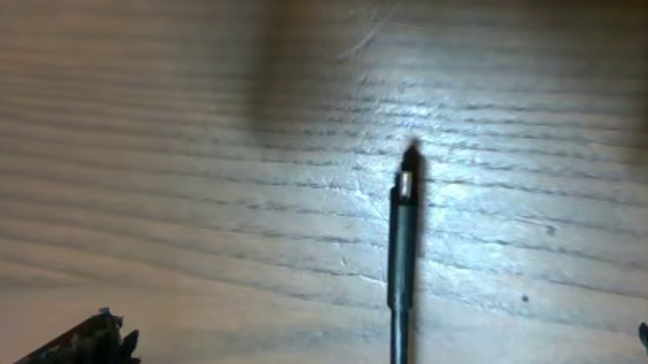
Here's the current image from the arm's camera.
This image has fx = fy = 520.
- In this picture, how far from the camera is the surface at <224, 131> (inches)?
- 5.1 inches
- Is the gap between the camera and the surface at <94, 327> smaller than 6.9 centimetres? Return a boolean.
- false
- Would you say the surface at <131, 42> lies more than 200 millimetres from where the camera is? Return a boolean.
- false
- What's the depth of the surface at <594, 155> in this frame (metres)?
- 0.106 metres
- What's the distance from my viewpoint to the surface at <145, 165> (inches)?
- 5.6 inches
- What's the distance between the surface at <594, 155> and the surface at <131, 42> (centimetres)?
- 10.8 centimetres
